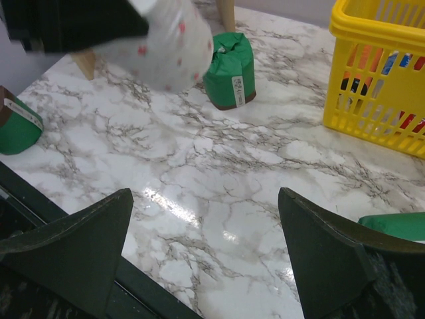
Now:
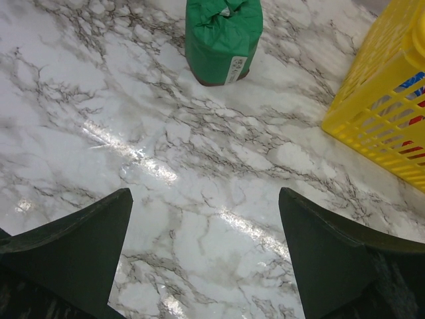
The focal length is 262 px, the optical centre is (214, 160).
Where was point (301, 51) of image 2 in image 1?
[299, 74]
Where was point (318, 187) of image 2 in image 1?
[328, 173]
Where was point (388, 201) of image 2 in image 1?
[405, 178]
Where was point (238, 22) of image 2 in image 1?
[231, 54]
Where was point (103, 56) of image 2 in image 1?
[149, 103]
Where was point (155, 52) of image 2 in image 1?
[184, 95]
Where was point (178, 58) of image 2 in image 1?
[201, 96]
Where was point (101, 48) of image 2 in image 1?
[148, 99]
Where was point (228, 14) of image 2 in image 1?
[223, 51]
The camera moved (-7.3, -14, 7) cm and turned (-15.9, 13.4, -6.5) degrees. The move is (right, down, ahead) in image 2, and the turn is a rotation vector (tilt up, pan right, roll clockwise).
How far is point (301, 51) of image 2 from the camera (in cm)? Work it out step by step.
Same point in image 1: (299, 74)
Lens distortion: small
With the camera's turn undone = (299, 74) rotated by (15.9, -13.4, 6.5) degrees = (256, -1)
Disparity in y = -1 − 51 = -52 px
Pixels from centre = -1 − 160 = -161 px
Depth = (focal length × move down − pixels from centre × move ahead) / disparity = (262 × (-14) − (-161) × 7) / (-52) = (-3668 − (-1127)) / (-52) = -2541 / (-52) = 48.9 cm
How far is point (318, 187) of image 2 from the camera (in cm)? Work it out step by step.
Same point in image 1: (328, 173)
Lens distortion: small
With the camera's turn undone = (328, 173) rotated by (15.9, -13.4, 6.5) degrees = (264, 110)
Disparity in y = 110 − 187 = -77 px
Pixels from centre = 110 − 160 = -50 px
Depth = (focal length × move down − pixels from centre × move ahead) / disparity = (262 × (-14) − (-50) × 7) / (-77) = (-3668 − (-350)) / (-77) = -3318 / (-77) = 43.1 cm
